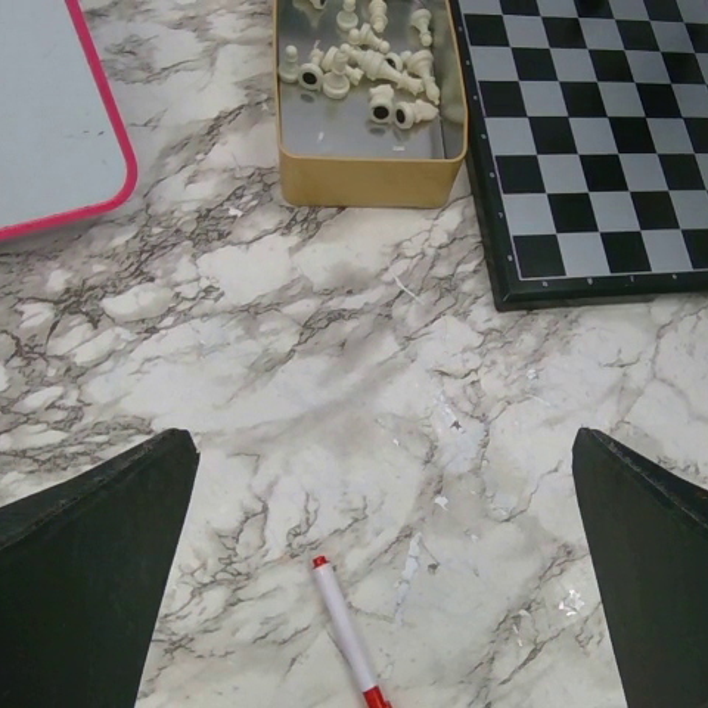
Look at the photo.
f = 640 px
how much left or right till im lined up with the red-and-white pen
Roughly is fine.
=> 4 centimeters to the left
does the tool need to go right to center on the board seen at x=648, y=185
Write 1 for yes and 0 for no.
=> 1
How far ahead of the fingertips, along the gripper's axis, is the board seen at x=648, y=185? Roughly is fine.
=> 31 centimeters
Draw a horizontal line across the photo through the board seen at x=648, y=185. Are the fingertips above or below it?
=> below
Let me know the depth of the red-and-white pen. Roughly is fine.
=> 34 centimeters
